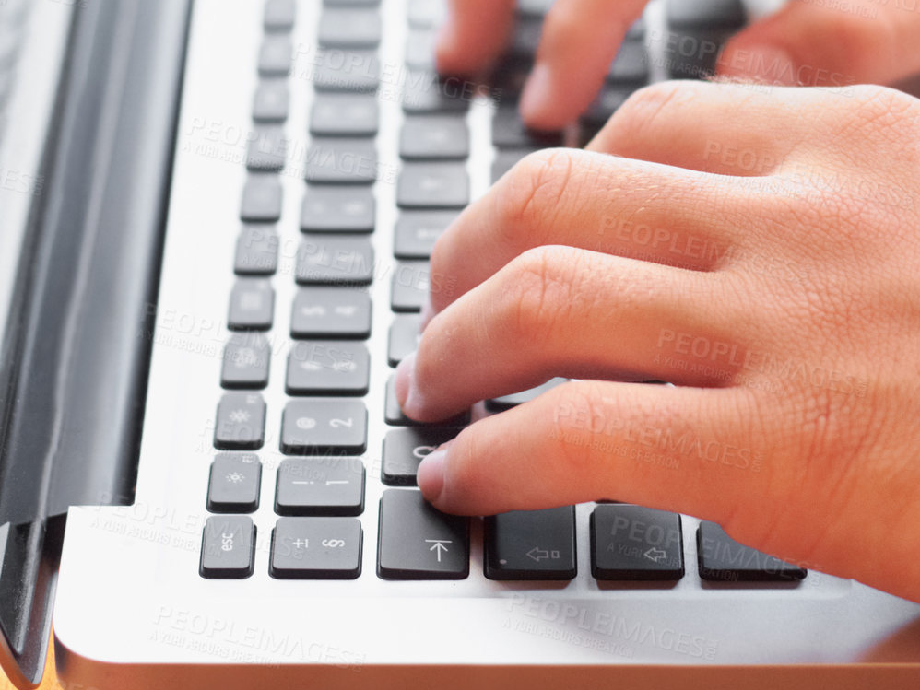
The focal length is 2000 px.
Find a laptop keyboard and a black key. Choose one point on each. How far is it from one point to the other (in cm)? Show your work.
Laptop keyboard: pixel (339, 274), depth ~ 41.6 cm
Black key: pixel (739, 562), depth ~ 36.6 cm
Gap across the image ~ 9.3 cm
Depth gap = 41.6 - 36.6 = 5.0 cm
Distance = sqrt(gap across the image**2 + depth gap**2) = sqrt(9.3**2 + 5.0**2) = 10.6 cm
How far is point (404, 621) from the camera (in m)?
0.36
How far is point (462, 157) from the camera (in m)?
0.45
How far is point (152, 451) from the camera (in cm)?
38.5
